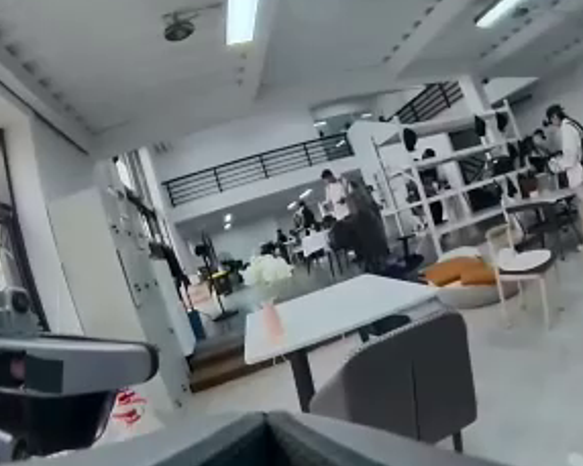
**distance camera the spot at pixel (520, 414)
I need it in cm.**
Approximately 113.1 cm

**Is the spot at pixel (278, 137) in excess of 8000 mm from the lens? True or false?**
False

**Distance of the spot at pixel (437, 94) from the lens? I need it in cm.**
Approximately 455.5 cm

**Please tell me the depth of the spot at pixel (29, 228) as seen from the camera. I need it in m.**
Approximately 1.772 m

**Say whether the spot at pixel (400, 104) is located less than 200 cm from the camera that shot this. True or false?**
False

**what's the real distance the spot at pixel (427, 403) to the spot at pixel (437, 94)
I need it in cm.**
Approximately 512.1 cm

